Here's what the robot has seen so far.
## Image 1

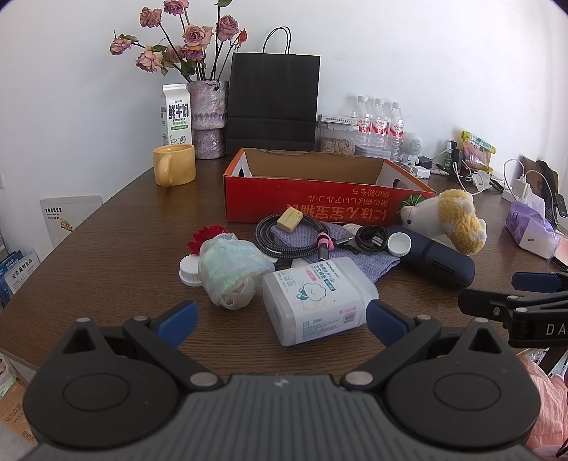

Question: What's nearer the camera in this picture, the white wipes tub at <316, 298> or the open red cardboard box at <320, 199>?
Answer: the white wipes tub

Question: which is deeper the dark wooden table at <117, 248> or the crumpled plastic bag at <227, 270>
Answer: the dark wooden table

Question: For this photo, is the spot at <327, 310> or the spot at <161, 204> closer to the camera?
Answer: the spot at <327, 310>

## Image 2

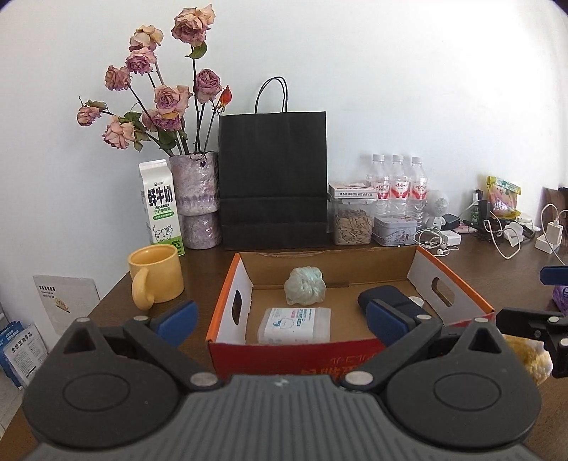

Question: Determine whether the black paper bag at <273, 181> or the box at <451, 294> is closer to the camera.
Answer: the box

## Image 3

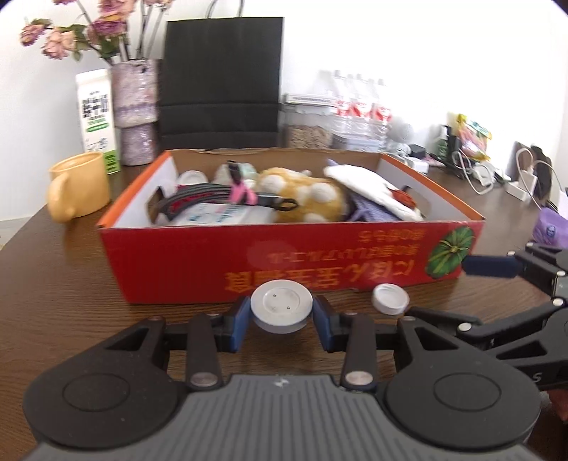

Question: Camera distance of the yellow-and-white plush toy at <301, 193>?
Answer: 9.9 inches

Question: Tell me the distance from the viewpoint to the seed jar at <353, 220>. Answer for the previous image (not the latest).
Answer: 24.7 inches

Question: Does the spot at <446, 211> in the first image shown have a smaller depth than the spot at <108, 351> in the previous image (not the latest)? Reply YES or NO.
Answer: NO

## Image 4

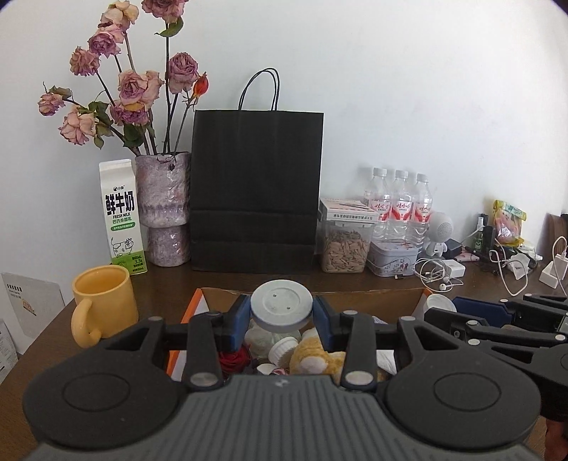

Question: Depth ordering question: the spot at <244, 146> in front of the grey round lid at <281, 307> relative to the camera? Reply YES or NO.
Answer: NO

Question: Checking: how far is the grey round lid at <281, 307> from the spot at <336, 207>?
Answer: 14.2 inches

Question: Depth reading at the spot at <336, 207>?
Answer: 18.8 inches

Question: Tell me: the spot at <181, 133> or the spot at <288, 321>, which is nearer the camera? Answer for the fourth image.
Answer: the spot at <288, 321>

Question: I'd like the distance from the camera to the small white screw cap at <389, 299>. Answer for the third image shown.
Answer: 7.8 inches

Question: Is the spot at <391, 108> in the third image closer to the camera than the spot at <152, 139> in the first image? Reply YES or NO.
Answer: YES

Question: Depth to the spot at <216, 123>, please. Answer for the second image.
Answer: 25.0 inches

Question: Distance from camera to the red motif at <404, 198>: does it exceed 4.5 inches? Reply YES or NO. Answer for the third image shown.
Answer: YES

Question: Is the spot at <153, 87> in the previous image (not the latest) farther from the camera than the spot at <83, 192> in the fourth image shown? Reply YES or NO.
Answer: NO

